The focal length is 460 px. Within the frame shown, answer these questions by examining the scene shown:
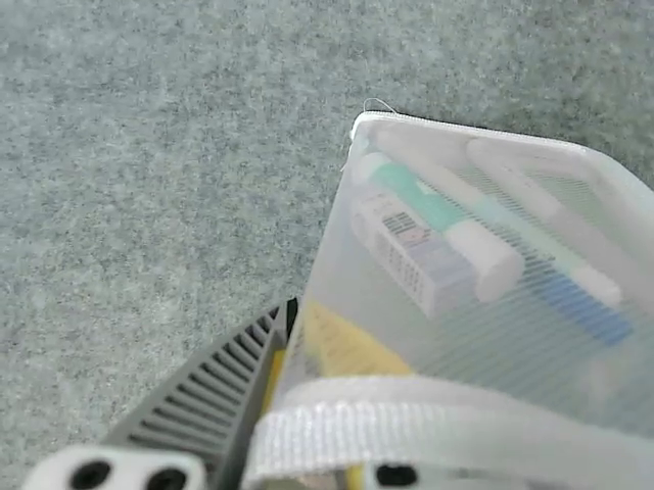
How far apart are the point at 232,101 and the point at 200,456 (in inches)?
8.24

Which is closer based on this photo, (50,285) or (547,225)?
(547,225)

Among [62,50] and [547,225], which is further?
[62,50]

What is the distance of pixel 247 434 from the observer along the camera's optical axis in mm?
72

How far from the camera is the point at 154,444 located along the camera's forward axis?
0.06 meters

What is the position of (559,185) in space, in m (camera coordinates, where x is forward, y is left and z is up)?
(0.196, -0.102, 0.023)

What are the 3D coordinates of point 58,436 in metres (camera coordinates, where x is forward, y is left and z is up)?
(0.257, 0.142, -0.109)

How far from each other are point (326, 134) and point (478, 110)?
8.2cm

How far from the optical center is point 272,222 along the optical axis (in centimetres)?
25.0

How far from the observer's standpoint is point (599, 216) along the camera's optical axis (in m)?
0.19

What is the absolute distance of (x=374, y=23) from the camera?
24.2cm

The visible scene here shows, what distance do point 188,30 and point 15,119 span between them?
101 millimetres

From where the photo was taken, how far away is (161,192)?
24.7 cm

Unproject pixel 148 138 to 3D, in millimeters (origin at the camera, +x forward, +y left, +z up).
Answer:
(245, 88, 53)

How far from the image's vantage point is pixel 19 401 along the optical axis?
0.836 ft

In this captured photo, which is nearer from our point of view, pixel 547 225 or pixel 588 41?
pixel 547 225

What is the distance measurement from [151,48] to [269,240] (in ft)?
0.38

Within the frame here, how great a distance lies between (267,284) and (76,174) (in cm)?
11.6

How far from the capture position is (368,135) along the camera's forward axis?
0.745 ft

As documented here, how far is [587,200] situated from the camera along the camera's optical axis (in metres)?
0.20

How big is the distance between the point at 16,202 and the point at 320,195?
0.16 metres
